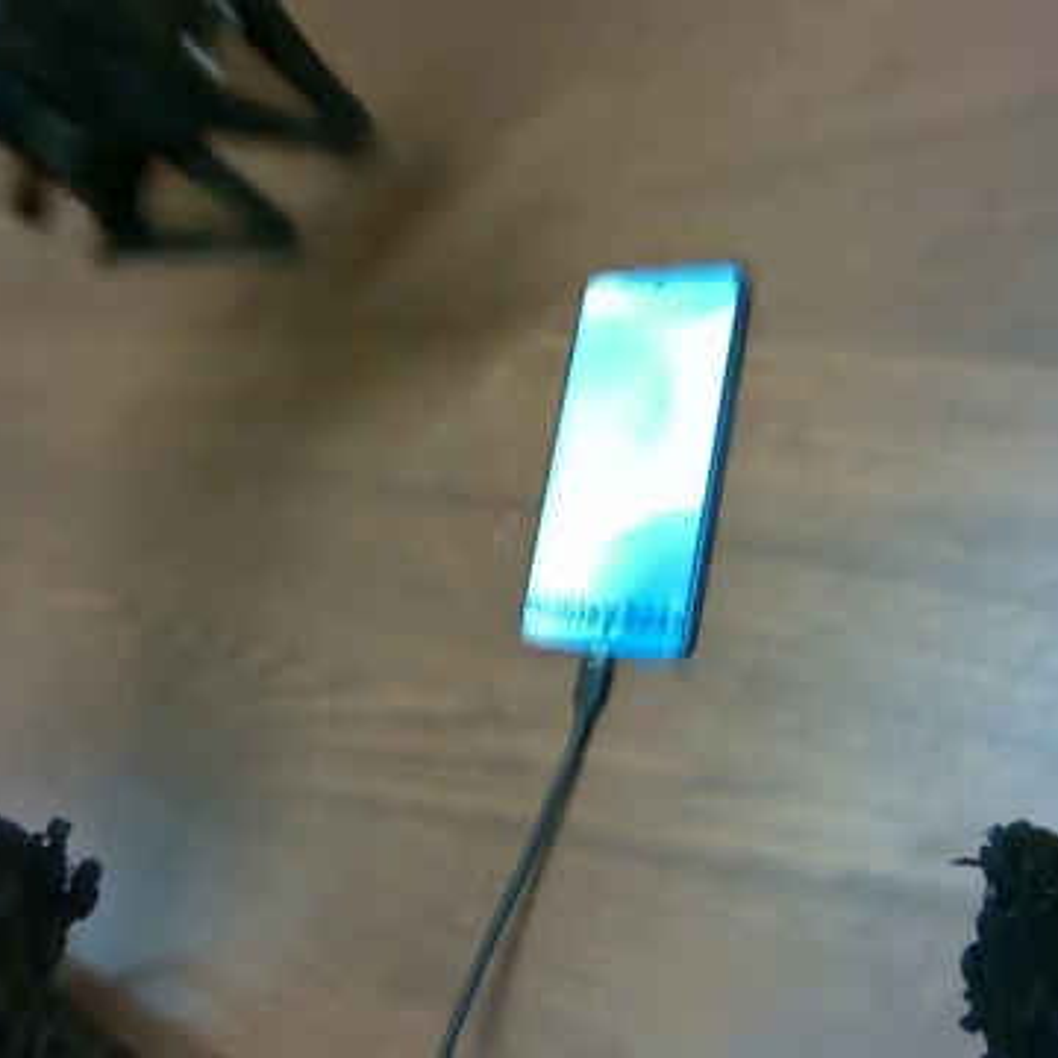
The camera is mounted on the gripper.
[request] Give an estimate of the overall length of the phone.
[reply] ~6.4 inches
